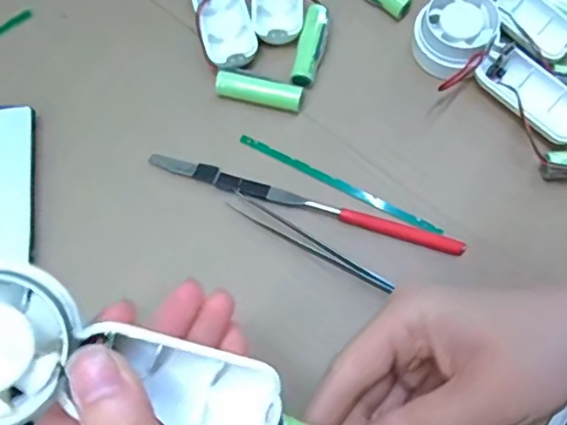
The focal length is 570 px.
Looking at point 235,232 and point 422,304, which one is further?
point 235,232

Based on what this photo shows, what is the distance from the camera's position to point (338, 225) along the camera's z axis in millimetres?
306

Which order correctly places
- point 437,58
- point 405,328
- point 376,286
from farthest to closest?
point 437,58
point 376,286
point 405,328

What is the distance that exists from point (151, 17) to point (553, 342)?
11.29 inches

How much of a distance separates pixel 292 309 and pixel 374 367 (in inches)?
3.49

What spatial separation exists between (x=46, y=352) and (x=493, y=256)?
0.23 meters

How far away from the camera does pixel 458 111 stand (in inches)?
13.10

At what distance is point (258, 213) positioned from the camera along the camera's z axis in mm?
311

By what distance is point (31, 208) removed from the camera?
0.31 metres

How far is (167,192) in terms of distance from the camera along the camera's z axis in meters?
0.32

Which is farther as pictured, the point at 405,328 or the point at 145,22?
the point at 145,22

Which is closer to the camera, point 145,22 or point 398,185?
point 398,185

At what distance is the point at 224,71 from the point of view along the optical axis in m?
0.33

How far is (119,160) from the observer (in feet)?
1.06

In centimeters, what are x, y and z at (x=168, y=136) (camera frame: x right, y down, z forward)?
(-6.6, -4.4, 32.7)

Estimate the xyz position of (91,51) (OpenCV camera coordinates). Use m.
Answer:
(-0.116, -0.097, 0.341)

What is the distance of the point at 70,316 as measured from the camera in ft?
0.56

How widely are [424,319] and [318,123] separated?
0.15 metres

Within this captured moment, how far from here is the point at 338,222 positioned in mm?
306

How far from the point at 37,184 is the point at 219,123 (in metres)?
0.11

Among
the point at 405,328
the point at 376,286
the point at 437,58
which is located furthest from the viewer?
the point at 437,58

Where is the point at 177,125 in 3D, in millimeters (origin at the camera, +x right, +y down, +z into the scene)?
(-61, -50, 328)

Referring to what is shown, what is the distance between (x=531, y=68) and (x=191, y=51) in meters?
0.20
